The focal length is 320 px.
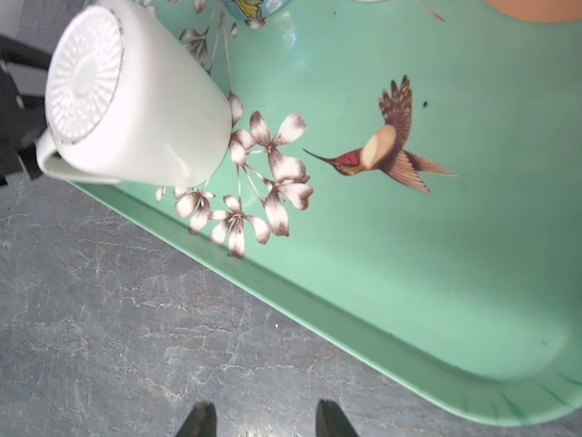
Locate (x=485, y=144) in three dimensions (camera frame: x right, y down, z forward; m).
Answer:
(0.095, -0.033, 0.166)

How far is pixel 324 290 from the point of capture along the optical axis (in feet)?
0.615

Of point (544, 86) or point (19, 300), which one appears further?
point (19, 300)

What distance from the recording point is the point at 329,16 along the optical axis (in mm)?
213

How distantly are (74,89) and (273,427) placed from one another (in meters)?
0.219

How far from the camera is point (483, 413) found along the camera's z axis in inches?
5.33

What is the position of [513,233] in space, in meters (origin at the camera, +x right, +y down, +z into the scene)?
(0.103, 0.007, 0.155)

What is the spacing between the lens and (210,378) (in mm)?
214

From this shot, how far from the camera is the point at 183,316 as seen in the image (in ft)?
0.762

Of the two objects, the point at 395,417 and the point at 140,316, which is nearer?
the point at 395,417

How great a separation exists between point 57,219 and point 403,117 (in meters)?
0.348

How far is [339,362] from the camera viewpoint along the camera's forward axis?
0.594 feet

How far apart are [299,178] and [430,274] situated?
0.091m

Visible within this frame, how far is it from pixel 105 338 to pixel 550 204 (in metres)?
0.322

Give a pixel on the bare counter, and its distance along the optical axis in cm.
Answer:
[117, 323], 26.1 cm

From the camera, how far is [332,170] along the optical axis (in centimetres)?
19.6

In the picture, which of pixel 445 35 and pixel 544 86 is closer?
pixel 544 86

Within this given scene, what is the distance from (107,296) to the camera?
0.891 ft
